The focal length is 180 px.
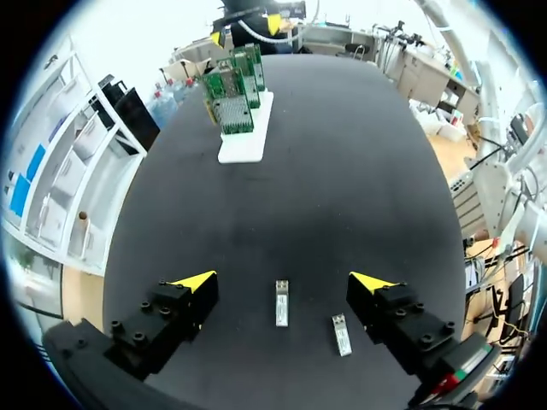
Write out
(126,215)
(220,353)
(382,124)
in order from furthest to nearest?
1. (382,124)
2. (126,215)
3. (220,353)

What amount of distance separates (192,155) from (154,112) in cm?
177.7

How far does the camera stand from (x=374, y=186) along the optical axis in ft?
0.836

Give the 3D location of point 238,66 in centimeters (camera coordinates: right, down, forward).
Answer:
(-7.3, -23.6, 22.2)

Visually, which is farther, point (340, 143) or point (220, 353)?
point (340, 143)

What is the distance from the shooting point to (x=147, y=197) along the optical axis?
27.6cm

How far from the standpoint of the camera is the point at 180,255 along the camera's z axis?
0.740ft

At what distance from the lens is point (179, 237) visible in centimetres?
23.9

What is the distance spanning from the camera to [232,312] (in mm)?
190

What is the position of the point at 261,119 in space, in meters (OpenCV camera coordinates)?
(-0.041, -0.184, 0.335)

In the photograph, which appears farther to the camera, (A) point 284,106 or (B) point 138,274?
(A) point 284,106

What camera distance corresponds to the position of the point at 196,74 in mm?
1553

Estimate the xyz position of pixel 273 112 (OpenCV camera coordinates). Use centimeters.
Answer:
(-1.9, -21.0, 35.1)

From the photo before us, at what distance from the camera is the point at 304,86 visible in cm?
40.3

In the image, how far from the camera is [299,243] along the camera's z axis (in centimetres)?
22.5

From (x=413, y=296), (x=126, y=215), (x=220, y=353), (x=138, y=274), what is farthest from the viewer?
(x=126, y=215)

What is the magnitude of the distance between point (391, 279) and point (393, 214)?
9.6cm

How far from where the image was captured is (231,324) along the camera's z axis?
0.601 ft

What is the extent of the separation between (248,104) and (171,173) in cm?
19.6

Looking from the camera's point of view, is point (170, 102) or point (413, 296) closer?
point (413, 296)

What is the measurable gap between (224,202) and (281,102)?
0.274 m

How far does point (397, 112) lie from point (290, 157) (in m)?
0.338

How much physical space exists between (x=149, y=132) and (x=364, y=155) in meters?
1.927
